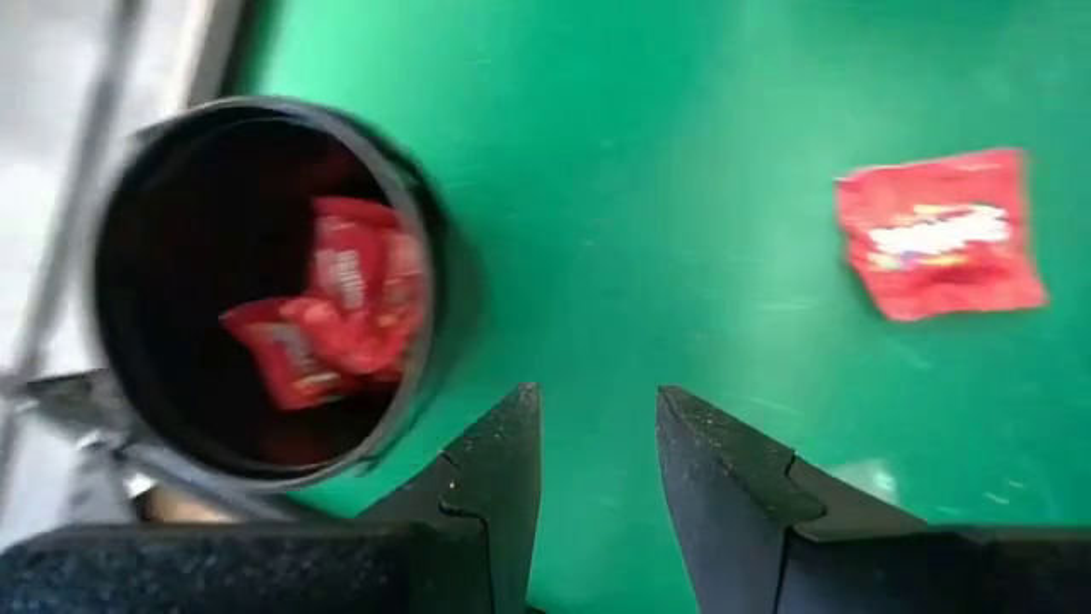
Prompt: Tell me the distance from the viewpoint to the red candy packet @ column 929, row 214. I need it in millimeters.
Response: 254 mm

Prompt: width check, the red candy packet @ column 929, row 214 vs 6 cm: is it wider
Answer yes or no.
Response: Yes

